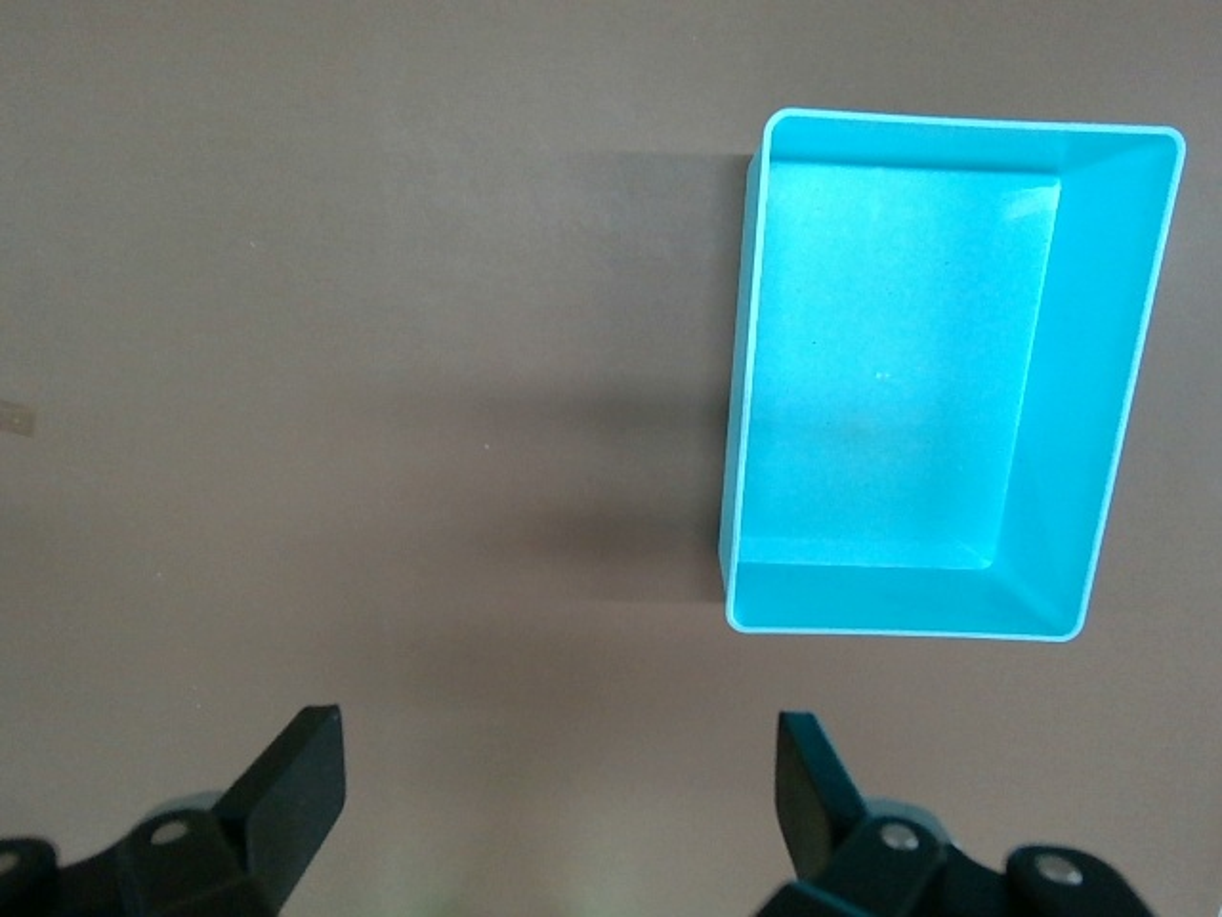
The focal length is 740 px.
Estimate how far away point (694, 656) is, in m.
0.603
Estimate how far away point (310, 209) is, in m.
0.519
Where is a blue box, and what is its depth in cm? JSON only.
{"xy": [948, 281], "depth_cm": 53.4}
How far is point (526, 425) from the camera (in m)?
0.557
